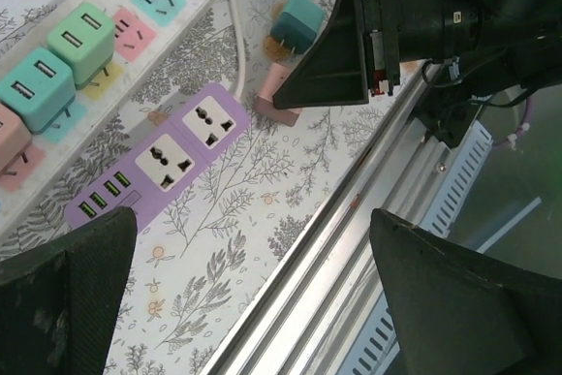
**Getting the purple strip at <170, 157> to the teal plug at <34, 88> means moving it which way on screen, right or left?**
Left.

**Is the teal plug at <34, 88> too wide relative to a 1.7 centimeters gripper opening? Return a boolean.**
True

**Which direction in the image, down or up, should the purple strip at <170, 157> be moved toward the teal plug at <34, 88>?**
Up.

